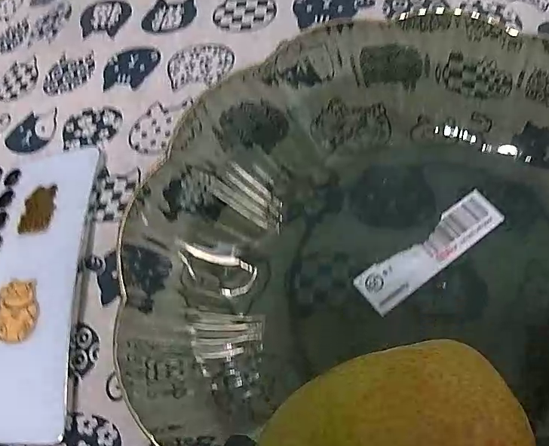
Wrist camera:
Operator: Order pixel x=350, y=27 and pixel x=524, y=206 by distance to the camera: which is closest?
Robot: Pixel x=524, y=206
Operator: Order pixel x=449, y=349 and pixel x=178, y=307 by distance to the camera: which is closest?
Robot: Pixel x=449, y=349
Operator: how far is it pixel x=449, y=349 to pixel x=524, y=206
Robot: 13.7 centimeters
